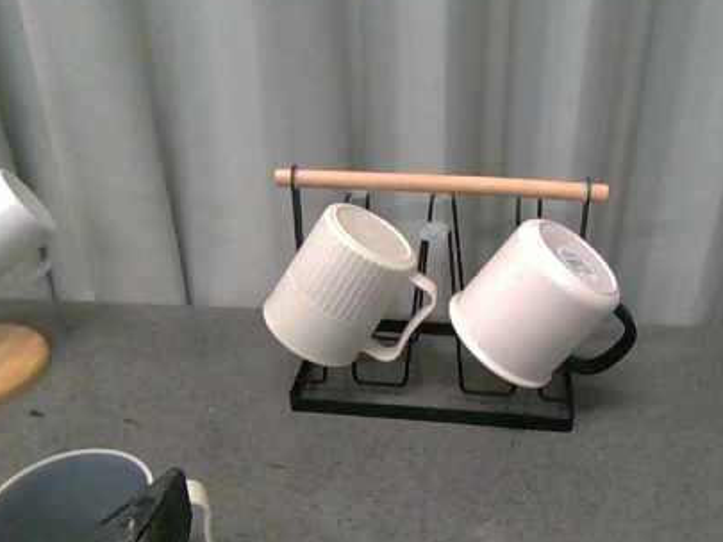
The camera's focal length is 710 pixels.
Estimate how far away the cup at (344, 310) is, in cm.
52.2
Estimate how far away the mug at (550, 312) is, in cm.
49.5
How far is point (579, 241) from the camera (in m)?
0.507
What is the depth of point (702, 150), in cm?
61.9
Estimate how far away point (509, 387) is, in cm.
58.7
